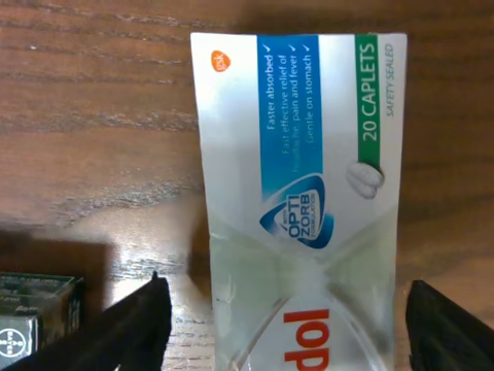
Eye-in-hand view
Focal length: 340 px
How big is the gap between the gripper tips and the white Panadol box located at (298,94)? Measure in centimeters. Tell me briefly. Answer: Distance is 5.9cm.
